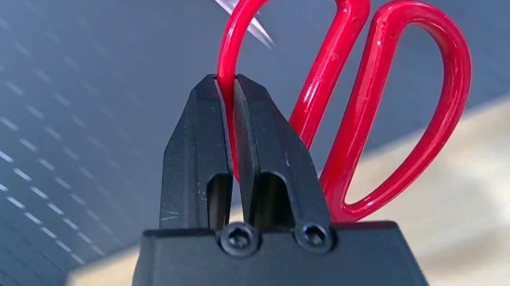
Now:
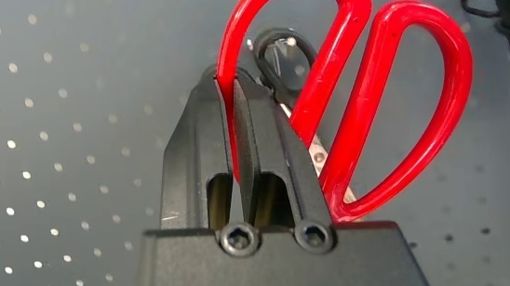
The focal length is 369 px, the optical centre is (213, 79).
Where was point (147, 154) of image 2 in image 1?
[61, 9]
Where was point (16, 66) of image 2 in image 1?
out of view
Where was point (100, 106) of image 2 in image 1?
out of view
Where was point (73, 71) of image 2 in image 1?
out of view
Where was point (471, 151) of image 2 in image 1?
out of view
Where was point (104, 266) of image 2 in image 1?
[54, 129]
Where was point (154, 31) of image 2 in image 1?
out of view
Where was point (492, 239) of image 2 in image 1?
hidden
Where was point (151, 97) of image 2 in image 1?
out of view
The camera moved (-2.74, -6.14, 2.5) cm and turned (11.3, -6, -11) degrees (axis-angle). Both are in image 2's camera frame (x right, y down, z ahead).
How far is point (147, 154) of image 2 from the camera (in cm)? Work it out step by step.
Match in image 1: (61, 9)
Lens distortion: small
With the camera's turn undone = (61, 9) rotated by (-11.3, 6, 11) degrees = (116, 61)
Disparity in y = 61 - 154 = -93 px
Pixels from centre = 61 - 79 = -18 px
Depth = (focal length * move down - pixels from centre * move ahead) / disparity = (369 * (-6.14) - (-18) * 2.5) / (-93) = (-2265.66 - (-45)) / (-93) = -2220.66 / (-93) = 23.9 cm
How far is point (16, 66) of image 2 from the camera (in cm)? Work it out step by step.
Match in image 1: out of view, so can't triangulate
Depth by eye ≈ 22.4 cm
